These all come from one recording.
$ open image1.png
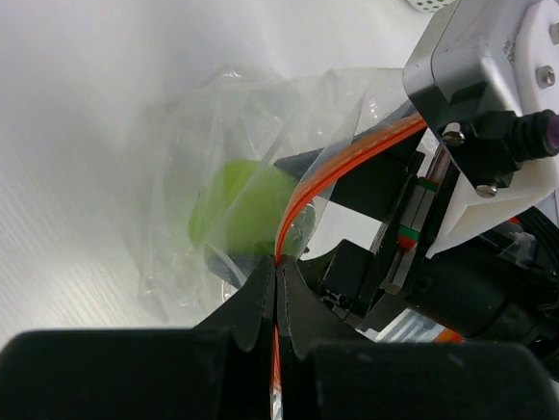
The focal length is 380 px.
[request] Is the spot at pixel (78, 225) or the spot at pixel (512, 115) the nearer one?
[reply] spot at pixel (512, 115)
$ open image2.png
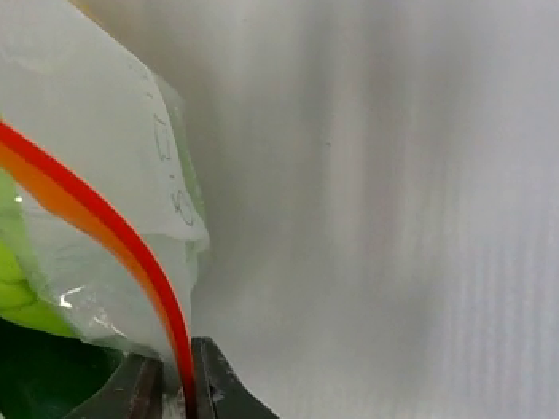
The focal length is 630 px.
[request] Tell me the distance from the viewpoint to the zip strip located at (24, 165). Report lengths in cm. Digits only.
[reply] 12.9
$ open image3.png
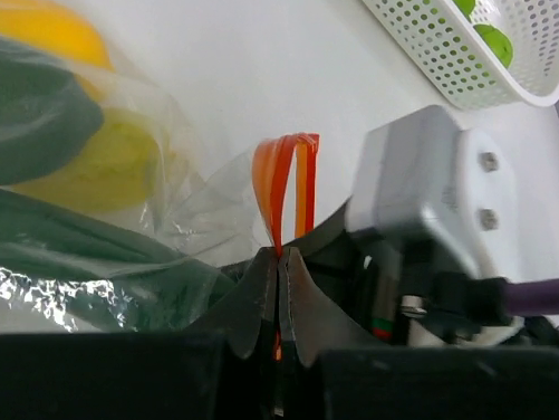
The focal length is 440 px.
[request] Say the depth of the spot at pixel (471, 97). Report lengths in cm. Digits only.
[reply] 45.8
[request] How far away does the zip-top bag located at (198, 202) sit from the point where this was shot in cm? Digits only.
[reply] 31.8
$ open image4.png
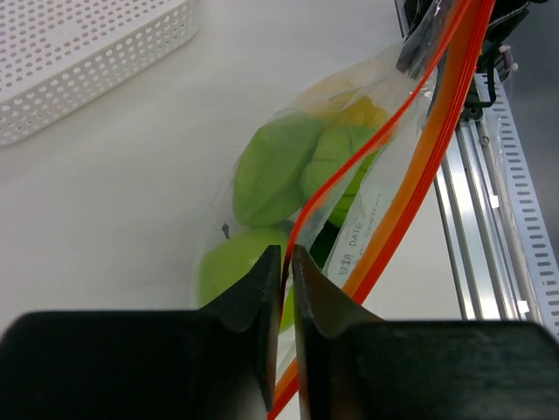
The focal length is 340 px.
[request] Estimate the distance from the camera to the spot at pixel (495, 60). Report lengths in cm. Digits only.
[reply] 47.7
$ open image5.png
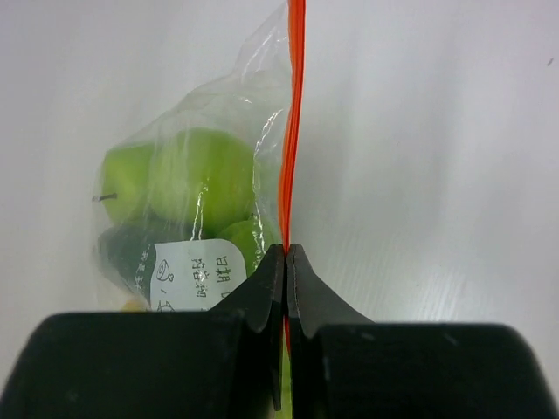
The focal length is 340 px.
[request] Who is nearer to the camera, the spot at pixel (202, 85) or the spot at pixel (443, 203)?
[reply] spot at pixel (443, 203)
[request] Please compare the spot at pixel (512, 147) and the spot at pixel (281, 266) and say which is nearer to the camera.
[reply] spot at pixel (281, 266)
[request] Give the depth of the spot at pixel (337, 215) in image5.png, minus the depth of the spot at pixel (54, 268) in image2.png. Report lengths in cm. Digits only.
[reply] 17.7
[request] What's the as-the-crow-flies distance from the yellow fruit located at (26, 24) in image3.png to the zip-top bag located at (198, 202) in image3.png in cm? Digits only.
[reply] 15.6
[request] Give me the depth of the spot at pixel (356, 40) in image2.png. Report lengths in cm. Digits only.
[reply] 19.6
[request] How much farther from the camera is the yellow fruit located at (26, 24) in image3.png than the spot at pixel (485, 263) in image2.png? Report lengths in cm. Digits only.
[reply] 8.0
